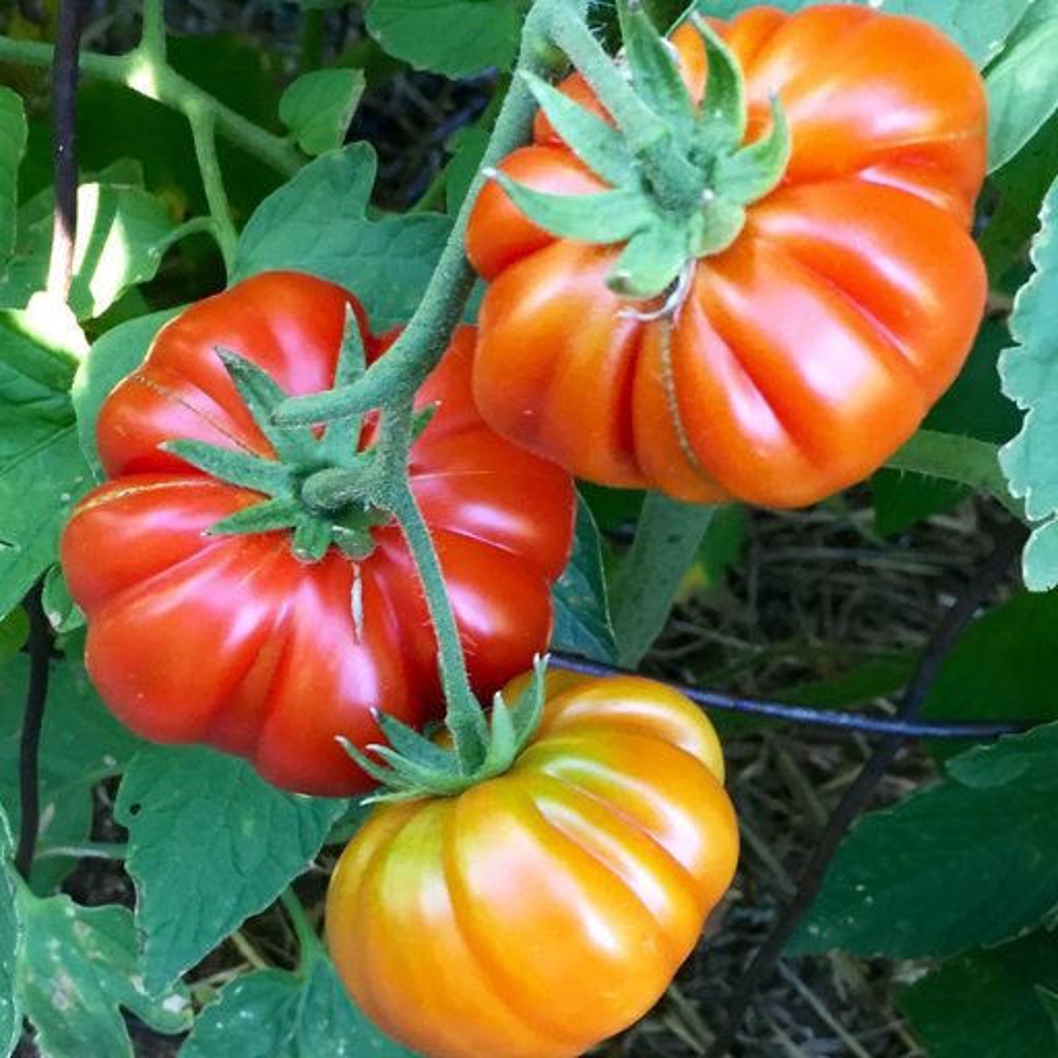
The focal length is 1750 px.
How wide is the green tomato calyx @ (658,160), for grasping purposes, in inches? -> around 1.6 in
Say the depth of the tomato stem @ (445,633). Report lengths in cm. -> around 29.4 cm
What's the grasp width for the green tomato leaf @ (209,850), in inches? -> around 1.6 in
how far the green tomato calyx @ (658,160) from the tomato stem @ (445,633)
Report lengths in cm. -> around 9.0 cm
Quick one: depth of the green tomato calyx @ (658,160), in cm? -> around 24.7 cm
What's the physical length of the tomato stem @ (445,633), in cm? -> around 5.0 cm
